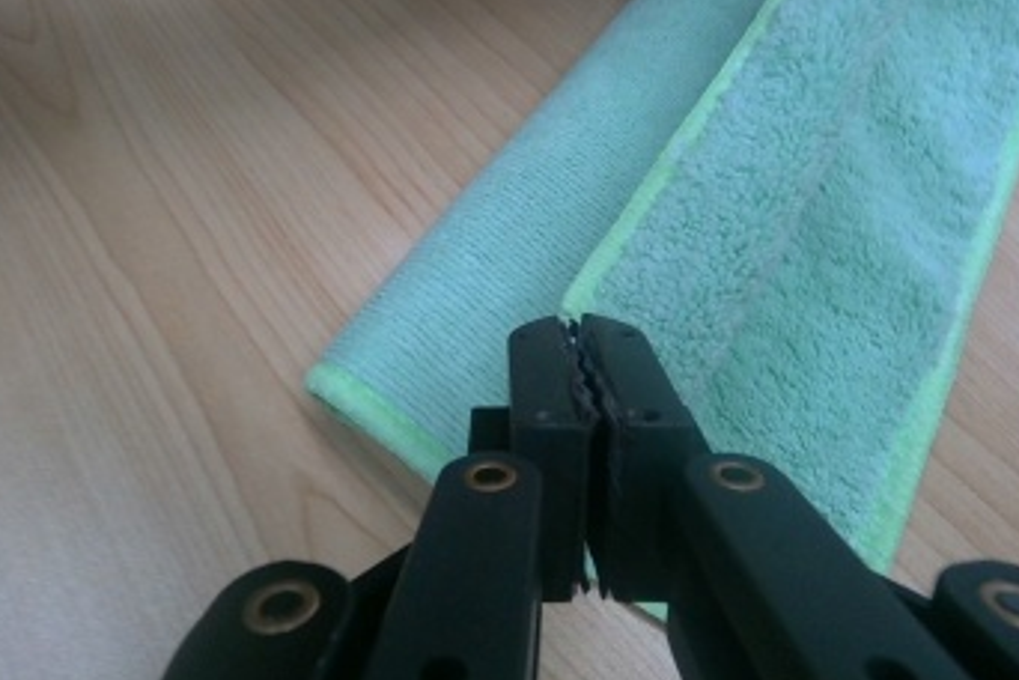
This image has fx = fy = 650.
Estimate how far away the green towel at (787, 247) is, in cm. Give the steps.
Real span: about 13.1 cm
Edge pixels: (505, 149), (969, 311)
Span in pixels = sqrt((969 - 505)^2 + (311 - 149)^2) = 491 px
Depth = focal length * real span / span in pixels = 650 * 13.1 / 491 = 17.3 cm
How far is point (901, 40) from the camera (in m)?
0.20
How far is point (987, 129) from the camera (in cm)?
19.0
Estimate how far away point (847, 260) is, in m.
0.17
